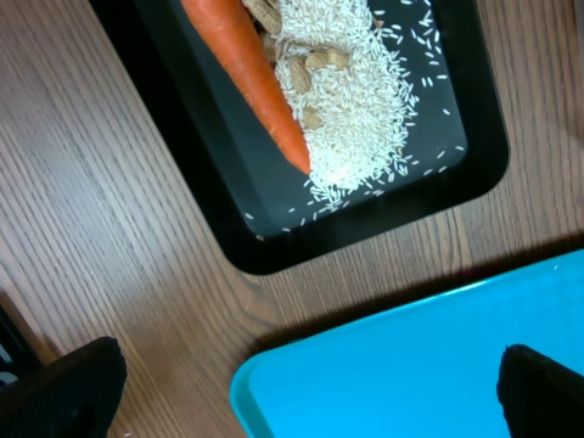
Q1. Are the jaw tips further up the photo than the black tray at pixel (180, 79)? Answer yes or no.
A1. No

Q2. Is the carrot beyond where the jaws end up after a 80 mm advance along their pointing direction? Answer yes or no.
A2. Yes

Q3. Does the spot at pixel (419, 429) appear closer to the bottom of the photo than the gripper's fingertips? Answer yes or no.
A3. Yes

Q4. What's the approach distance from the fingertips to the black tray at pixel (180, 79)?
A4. ~196 mm

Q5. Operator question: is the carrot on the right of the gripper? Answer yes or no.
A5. No

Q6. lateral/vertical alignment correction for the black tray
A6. 85 mm left, then 42 mm up

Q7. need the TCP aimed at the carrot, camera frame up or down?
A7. Up

